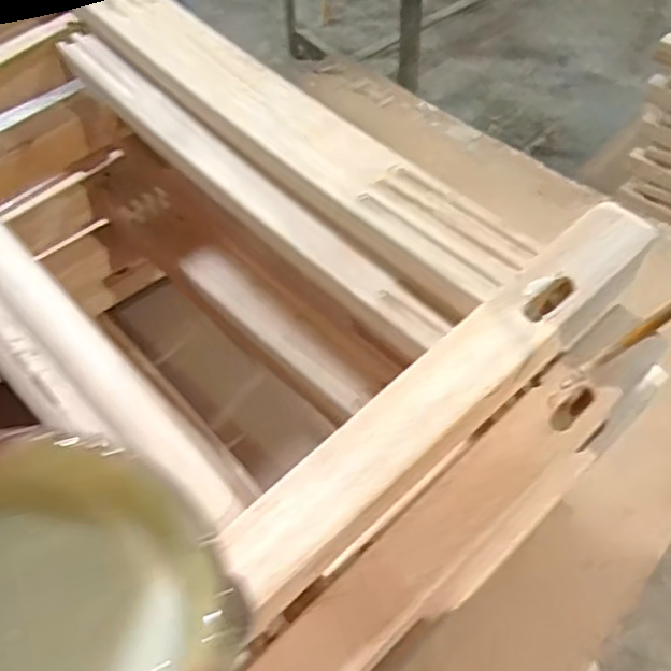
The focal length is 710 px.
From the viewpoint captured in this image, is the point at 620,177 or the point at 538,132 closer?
the point at 620,177

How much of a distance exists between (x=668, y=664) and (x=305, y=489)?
121.9 centimetres

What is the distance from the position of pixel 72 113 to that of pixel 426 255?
1.114 ft

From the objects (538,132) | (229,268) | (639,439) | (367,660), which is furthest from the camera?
(538,132)

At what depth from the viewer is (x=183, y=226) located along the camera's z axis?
1.995 feet

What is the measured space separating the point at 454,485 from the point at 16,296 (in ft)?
0.737

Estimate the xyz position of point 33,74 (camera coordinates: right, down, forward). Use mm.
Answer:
(-209, -181, 489)

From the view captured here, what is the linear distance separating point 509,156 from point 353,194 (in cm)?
63.4

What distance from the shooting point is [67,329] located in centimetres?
32.5

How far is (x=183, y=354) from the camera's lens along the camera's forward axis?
0.779 metres

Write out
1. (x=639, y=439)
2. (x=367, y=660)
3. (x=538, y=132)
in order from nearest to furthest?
(x=367, y=660), (x=639, y=439), (x=538, y=132)

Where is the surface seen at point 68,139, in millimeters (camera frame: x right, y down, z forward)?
(-203, -149, 537)

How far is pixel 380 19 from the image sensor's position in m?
2.428

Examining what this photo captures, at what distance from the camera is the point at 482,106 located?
2111mm

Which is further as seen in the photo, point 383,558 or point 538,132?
point 538,132

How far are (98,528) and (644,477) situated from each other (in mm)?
579

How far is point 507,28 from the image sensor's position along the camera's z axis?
231.5 centimetres

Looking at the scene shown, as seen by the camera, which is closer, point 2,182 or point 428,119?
point 2,182

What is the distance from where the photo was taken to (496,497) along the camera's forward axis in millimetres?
299

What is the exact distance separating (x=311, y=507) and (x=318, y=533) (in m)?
0.011

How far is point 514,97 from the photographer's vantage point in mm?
2145

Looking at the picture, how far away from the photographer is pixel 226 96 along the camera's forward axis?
0.407 meters

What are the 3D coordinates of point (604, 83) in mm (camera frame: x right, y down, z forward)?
(823, -771, 2159)
